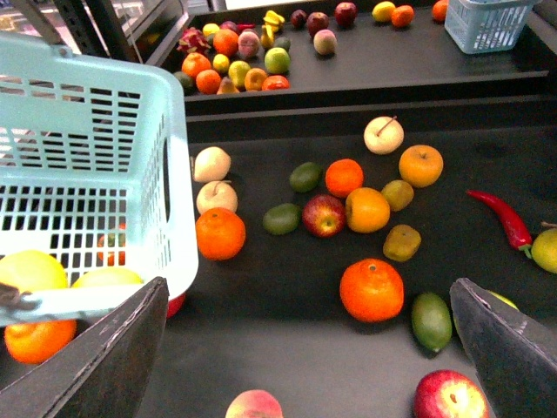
need to line the fingers up with the big orange seen at (372, 286), which way, left or right?
Answer:
Right.
Distance the end effector must still advance to come level with the lemon seen at (31, 270)?
Answer:
231mm.
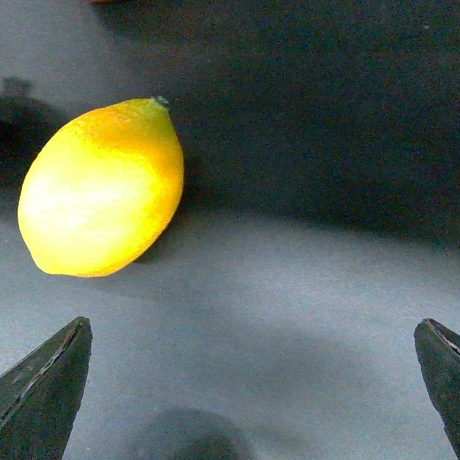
need to line the fingers up with the yellow fruit seen at (101, 194), which way, left or right?
Answer:
Left.
Distance the end effector must still advance to come level with the yellow fruit seen at (101, 194)?
Answer:
62mm.
